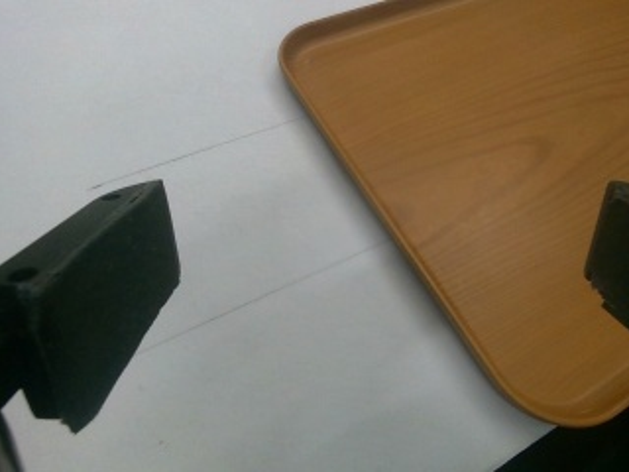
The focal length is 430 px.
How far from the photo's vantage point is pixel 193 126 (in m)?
0.24

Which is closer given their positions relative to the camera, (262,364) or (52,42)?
(262,364)

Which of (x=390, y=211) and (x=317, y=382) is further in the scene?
(x=390, y=211)

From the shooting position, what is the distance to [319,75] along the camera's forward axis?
263 millimetres

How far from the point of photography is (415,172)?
22.6 cm

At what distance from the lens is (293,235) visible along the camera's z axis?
0.21 meters

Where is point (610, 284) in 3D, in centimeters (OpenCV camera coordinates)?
(5.8, 0.9, 7.8)

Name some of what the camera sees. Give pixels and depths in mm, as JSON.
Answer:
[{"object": "wooden tray", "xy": [545, 148], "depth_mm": 234}]

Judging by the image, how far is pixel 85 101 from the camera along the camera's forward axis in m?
0.26

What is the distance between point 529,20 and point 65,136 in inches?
12.10

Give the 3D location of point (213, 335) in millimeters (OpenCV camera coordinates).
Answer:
(-43, 43, 188)

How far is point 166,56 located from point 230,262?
151 mm

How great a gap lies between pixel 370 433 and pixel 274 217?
0.11 m

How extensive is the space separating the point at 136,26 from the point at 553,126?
0.27 m

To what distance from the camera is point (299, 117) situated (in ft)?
0.82

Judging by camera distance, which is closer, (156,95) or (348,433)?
(348,433)

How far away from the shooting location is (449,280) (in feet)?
0.64

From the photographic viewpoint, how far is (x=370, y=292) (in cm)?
19.7
